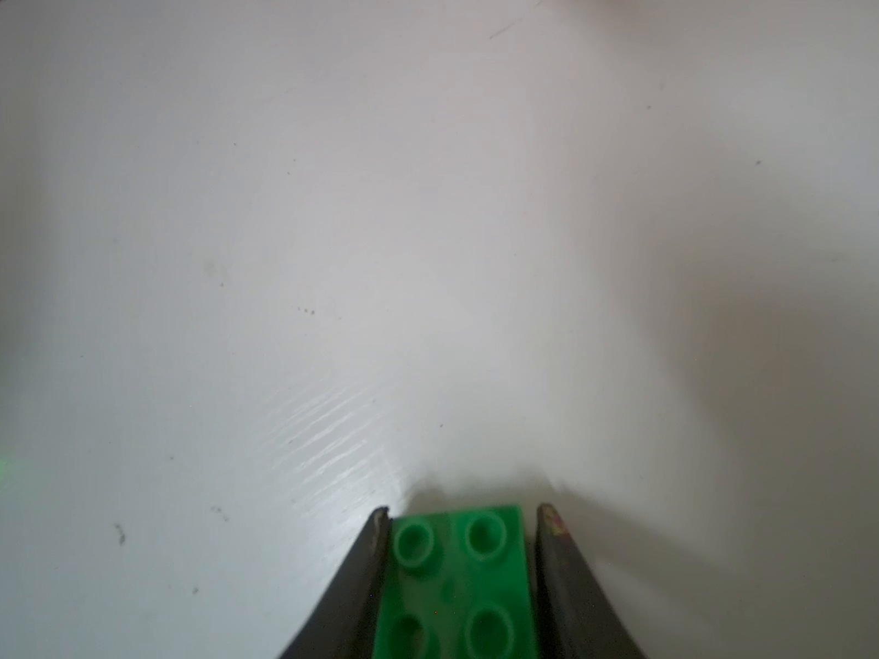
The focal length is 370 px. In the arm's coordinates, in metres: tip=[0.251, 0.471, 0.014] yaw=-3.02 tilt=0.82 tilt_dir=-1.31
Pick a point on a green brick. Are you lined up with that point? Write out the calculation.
Green brick: at (457, 600)
Where the gripper would land if lowered vertically: (466, 533)
Offset right in the picture ≈ 0.000 m
Offset up in the picture ≈ -0.011 m
Picture right, in the arm's axes = (cos(yaw), sin(yaw)) = (cos(-3.02), sin(-3.02)) = (-0.993, -0.121)
Picture up, in the arm's axes = (-sin(yaw), cos(yaw)) = (0.121, -0.993)
Move = offset right · picture right + offset up · picture up = 0.000 · (-0.993, -0.121) + (-0.011) · (0.121, -0.993) = (-0.001, 0.011) m
Target = tip + move = (0.251, 0.471) + (-0.001, 0.011) = (0.250, 0.482) m
Length of the move = √((-0.001)² + 0.011²) = 0.011 m
Lined up (within 0.02 m)? 0.011 < 0.02, so yes
